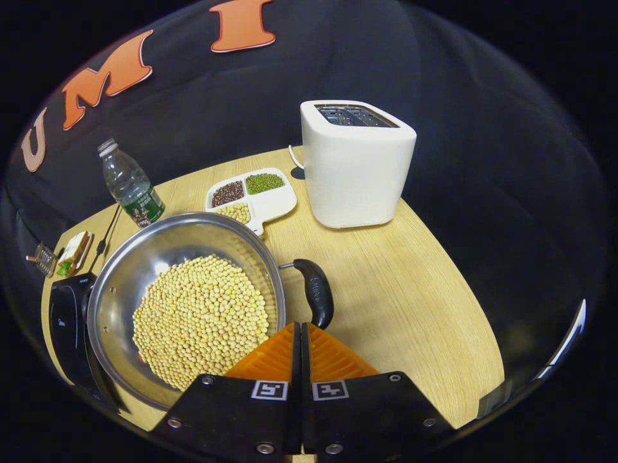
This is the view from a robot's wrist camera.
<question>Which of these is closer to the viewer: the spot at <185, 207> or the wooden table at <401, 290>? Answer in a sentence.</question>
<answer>Depth-wise, of the spot at <185, 207> and the wooden table at <401, 290>, the nearer is the wooden table at <401, 290>.</answer>
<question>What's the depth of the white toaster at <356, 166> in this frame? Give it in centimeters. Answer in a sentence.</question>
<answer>The camera's distance to the white toaster at <356, 166> comes out to 21.3 cm.</answer>
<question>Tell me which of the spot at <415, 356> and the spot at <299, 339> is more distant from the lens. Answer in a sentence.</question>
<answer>Between the spot at <415, 356> and the spot at <299, 339>, the more distant from the lens is the spot at <415, 356>.</answer>
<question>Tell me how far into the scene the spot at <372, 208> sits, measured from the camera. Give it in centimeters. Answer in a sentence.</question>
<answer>Along the camera's viewing axis, the spot at <372, 208> is 26.2 cm out.</answer>
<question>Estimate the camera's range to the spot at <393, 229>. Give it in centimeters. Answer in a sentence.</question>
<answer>Measured from the camera, the spot at <393, 229> is 29.1 cm away.</answer>
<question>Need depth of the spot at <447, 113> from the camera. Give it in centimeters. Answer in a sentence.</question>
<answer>The camera sees the spot at <447, 113> at a depth of 43.6 cm.</answer>
